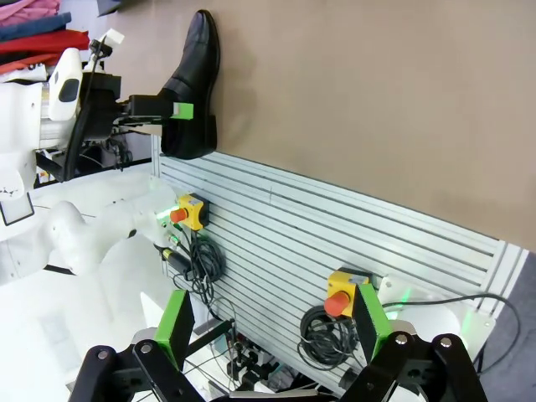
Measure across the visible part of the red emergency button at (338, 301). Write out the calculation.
Physical size: about 4.9 cm
Edge pixels: (327, 313), (346, 294)
Apparent size = sqrt((346 - 327)^2 + (313 - 294)^2) = 27 px
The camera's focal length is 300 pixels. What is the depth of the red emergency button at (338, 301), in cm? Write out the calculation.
Distance = focal length * physical size / apparent size = 300 * 4.9 / 27 = 54.4 cm
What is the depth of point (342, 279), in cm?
56.3
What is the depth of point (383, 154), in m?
0.358
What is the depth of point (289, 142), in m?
0.446
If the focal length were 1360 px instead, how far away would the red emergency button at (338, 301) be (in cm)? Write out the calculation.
Distance = focal length * physical size / apparent size = 1360 * 4.9 / 27 = 246.8 cm
